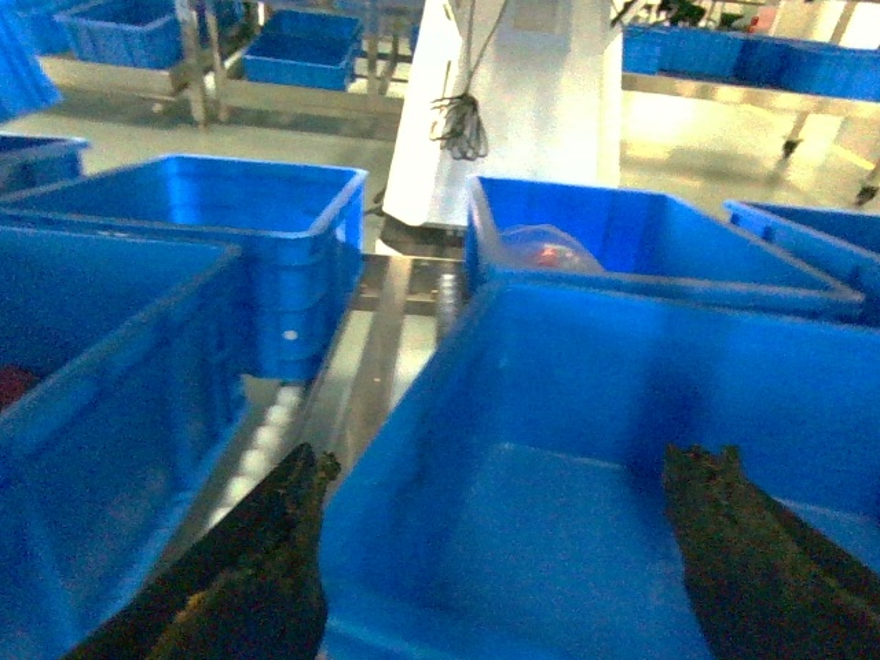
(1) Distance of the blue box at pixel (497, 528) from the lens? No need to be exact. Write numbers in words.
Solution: four hundred twenty-two millimetres
